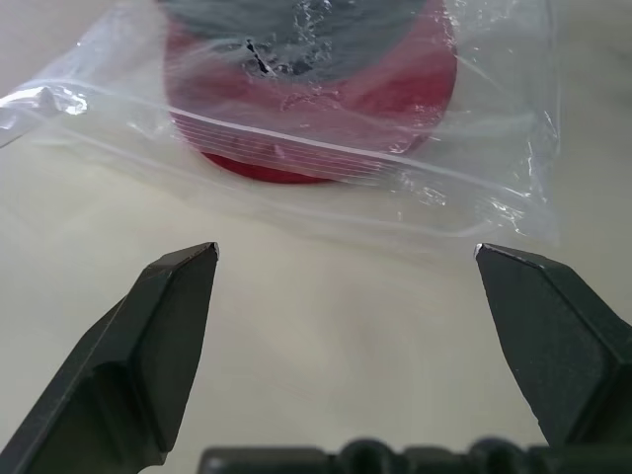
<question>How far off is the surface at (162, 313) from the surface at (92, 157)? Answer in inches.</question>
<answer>Around 7.1 inches</answer>
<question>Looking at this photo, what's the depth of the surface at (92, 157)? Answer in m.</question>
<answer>Around 0.210 meters</answer>
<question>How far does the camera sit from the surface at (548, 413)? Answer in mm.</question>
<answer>Around 71 millimeters</answer>
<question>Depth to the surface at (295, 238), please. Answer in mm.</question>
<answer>Around 196 millimeters</answer>
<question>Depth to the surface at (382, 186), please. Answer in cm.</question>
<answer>Around 21.4 centimeters</answer>
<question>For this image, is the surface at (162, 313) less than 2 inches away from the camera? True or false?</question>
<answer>False</answer>
